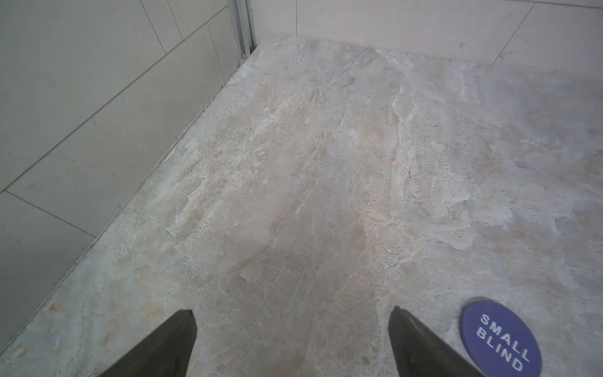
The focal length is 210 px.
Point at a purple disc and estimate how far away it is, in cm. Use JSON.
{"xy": [499, 341], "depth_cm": 14.3}
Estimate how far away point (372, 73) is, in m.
0.30
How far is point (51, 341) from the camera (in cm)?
15.3
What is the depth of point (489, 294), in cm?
15.8
